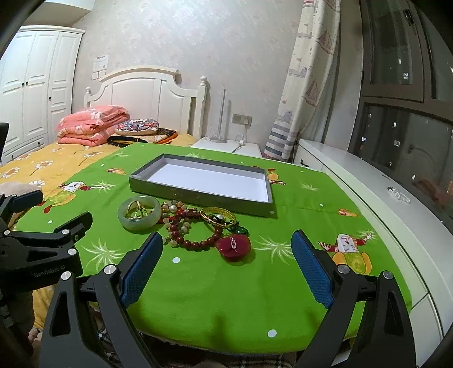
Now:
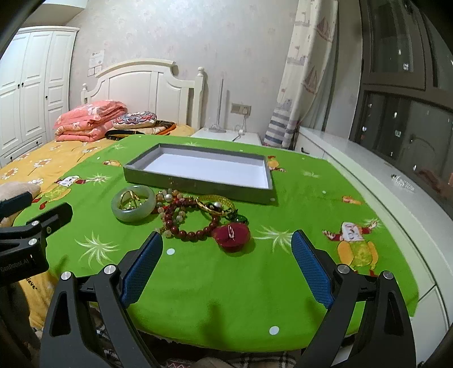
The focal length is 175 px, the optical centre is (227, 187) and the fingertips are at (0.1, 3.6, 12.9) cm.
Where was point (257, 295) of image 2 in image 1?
[256, 301]
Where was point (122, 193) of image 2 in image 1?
[129, 203]
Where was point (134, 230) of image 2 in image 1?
[139, 238]
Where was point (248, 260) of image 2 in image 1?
[248, 269]
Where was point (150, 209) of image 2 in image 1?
[155, 219]
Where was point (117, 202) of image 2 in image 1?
[123, 211]
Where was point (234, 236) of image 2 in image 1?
[235, 247]
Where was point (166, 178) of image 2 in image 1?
[170, 189]
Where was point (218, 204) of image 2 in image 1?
[221, 216]
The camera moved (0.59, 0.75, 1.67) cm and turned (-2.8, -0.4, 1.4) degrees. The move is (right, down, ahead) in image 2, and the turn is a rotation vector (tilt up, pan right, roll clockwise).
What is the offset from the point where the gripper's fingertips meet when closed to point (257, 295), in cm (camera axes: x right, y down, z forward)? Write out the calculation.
Match in image 1: (256, 301)
Lens distortion: too large to triangulate
Estimated depth ≈ 16.0 cm
Right of the camera ≈ 3.2 cm
Down from the camera ≈ 11.7 cm
From the fingertips = (right, down, depth) - fingertips = (3.2, 11.7, 16.0) - (0.1, 3.6, 12.9) = (3.1, 8.1, 3.1) cm
Between the fingers? no
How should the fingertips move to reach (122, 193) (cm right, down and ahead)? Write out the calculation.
Match in image 1: (129, 203)
Lens distortion: too large to triangulate
Estimated depth ≈ 26.1 cm
Right of the camera ≈ -18.0 cm
Down from the camera ≈ 1.1 cm
From the fingertips = (right, down, depth) - fingertips = (-18.0, 1.1, 26.1) - (0.1, 3.6, 12.9) = (-18.1, -2.5, 13.2) cm
Between the fingers? no
